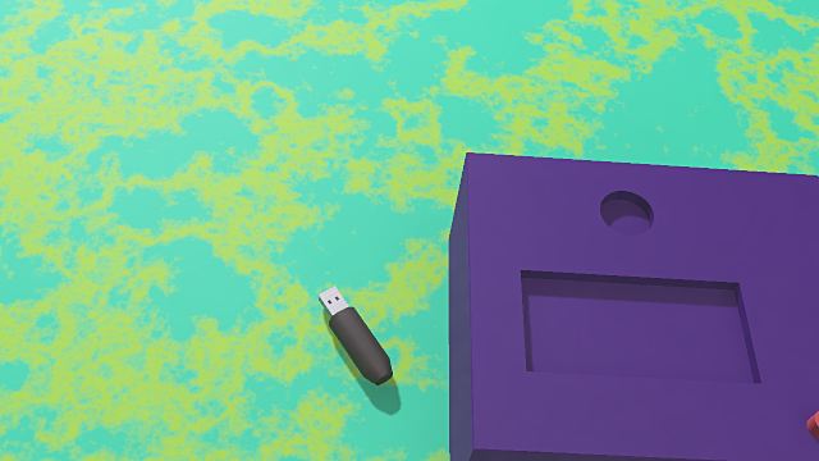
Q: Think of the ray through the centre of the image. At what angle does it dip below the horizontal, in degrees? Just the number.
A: 55
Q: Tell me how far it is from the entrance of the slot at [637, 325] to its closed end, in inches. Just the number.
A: 0.2
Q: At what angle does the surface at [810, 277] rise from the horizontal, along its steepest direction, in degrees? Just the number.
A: 0
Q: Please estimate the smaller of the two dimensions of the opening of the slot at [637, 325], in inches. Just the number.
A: 1.6
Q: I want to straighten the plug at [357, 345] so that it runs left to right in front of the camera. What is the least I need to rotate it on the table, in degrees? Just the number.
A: 57
